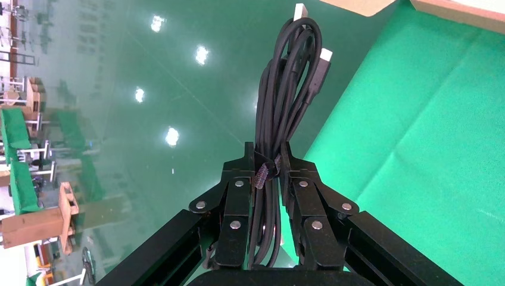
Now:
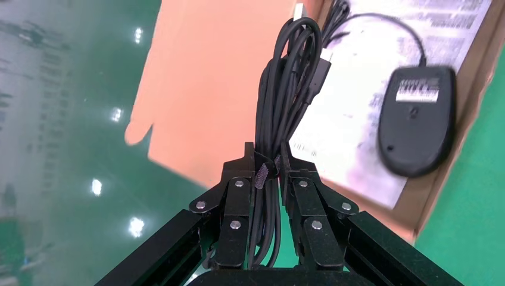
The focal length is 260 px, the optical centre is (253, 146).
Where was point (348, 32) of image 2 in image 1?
out of view
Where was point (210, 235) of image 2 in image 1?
on the gripper
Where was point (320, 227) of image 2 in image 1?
on the gripper
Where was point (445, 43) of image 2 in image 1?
out of view
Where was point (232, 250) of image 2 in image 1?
on the gripper
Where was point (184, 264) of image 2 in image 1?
on the gripper
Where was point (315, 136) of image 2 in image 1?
out of view
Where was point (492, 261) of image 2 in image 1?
out of view
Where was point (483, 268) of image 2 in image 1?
out of view
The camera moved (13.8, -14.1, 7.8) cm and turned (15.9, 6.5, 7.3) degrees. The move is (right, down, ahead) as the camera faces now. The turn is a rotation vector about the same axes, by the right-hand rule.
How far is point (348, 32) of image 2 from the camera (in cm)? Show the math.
Match in image 1: out of view, so can't triangulate
Depth ≈ 28.6 cm
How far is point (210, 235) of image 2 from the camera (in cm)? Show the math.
Match in image 1: it moves with the camera, so can't triangulate
Depth ≈ 10.7 cm
